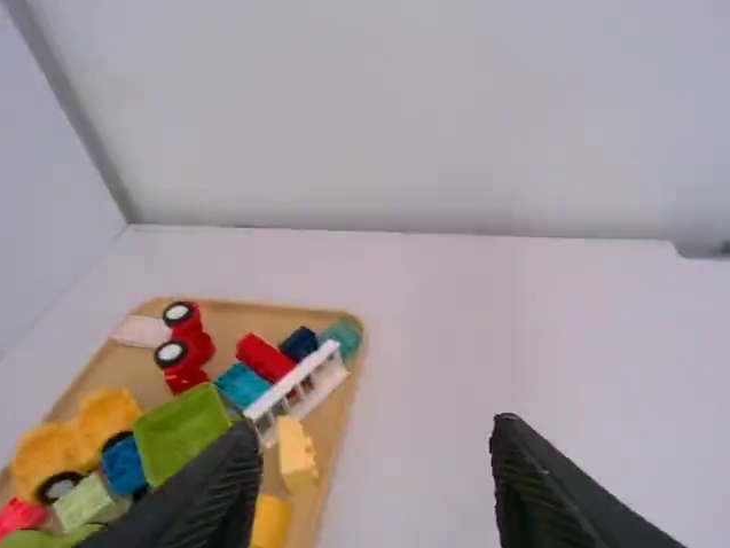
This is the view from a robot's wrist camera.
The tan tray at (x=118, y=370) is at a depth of 44.4 centimetres.
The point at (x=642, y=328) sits 41.7 centimetres from the camera.
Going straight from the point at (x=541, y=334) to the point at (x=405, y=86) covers 29.5 centimetres.
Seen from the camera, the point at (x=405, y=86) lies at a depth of 48.2 centimetres.
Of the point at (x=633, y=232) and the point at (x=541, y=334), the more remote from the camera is the point at (x=633, y=232).
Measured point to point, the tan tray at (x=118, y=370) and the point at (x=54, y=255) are 19.7 centimetres apart.
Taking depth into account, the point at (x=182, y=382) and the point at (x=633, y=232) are 52.8 centimetres apart.
